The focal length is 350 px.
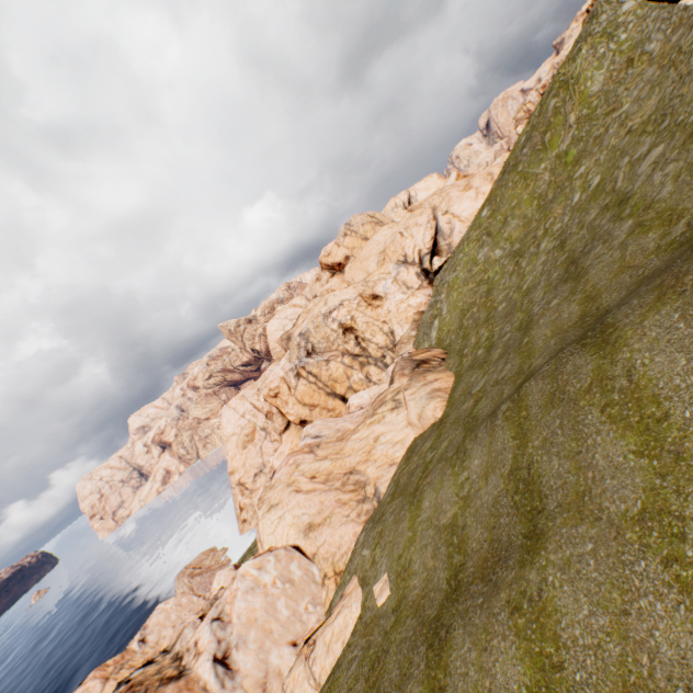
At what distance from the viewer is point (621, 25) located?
25664mm

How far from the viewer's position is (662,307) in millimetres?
7378

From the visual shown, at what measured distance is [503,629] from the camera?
7176 millimetres

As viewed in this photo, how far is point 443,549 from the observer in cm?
1165

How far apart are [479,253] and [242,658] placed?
108 feet

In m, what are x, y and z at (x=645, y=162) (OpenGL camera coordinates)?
(14.13, 8.69, -16.68)

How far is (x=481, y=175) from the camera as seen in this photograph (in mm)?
44475

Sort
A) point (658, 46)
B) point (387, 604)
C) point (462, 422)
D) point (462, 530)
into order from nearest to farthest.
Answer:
point (462, 530) → point (387, 604) → point (462, 422) → point (658, 46)

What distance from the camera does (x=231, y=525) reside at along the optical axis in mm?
69312

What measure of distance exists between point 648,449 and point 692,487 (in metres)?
0.96

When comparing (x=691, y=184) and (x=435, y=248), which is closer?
(x=691, y=184)

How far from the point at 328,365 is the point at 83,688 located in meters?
37.9

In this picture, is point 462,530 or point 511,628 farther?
point 462,530

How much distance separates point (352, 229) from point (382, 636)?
2549 inches

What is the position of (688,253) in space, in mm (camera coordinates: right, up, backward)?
(8007, 2177, -8277)

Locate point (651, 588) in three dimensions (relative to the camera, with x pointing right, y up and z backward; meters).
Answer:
(4.63, -3.66, -5.35)

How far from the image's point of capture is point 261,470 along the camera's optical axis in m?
68.7

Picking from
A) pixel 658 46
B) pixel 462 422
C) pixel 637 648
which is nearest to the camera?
pixel 637 648

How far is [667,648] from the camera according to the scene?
4.84 meters

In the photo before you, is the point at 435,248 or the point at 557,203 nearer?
the point at 557,203

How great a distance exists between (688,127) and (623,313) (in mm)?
12202

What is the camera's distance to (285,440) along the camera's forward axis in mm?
54323

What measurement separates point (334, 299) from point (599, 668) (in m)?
45.1
